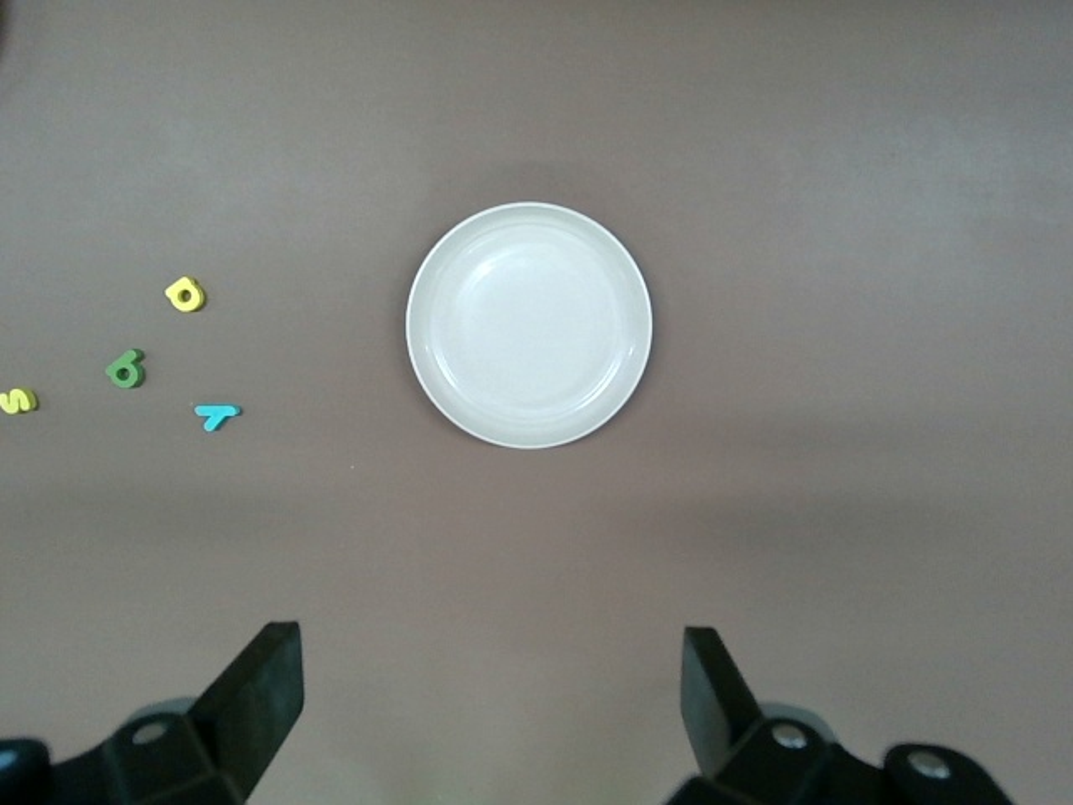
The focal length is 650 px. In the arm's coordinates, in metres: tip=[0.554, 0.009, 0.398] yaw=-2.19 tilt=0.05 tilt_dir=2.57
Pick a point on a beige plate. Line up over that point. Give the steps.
Beige plate: pixel (530, 326)
Spot straight below the gripper: (522, 396)
Error right in the picture ≈ 0.008 m
Error up in the picture ≈ 0.060 m
Picture right, in the arm's axes = (cos(yaw), sin(yaw)) = (cos(-2.19), sin(-2.19)) = (-0.580, -0.814)
Picture up, in the arm's axes = (-sin(yaw), cos(yaw)) = (0.814, -0.580)
Move = error right × picture right + error up × picture up = 0.008 × (-0.580, -0.814) + 0.060 × (0.814, -0.580) = (0.044, -0.041) m
Goal = tip + move = (0.554, 0.009) + (0.044, -0.041) = (0.598, -0.032) m
Length of the move = √(0.044² + (-0.041)²) = 0.060 m
Lined up before moving (within 0.02 m)? 0.060 ≥ 0.02, so no
